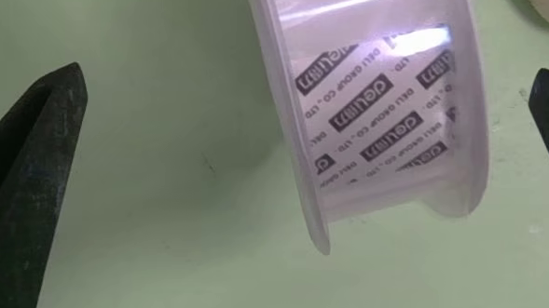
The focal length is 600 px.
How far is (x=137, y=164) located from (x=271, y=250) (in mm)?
55

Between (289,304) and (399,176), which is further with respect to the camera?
(289,304)

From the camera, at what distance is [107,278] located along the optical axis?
0.688ft

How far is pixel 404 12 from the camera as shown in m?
0.107

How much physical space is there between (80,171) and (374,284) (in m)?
0.109

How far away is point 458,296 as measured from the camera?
0.215 metres

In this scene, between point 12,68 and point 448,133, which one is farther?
point 12,68

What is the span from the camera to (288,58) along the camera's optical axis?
104mm

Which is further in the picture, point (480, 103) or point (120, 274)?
point (120, 274)

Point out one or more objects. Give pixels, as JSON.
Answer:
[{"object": "clear plastic tape roll", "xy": [354, 33]}]

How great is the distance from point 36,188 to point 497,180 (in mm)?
165

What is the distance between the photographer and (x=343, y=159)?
0.389ft

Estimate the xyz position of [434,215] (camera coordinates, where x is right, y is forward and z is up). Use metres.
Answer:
(0.056, 0.213, -0.021)

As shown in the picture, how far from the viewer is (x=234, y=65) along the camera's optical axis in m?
0.205

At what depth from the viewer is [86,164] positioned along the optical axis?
20.6cm

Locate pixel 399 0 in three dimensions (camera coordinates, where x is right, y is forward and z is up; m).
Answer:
(0.022, 0.107, 0.028)

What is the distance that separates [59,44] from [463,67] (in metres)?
0.143

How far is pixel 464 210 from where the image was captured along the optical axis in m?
0.136
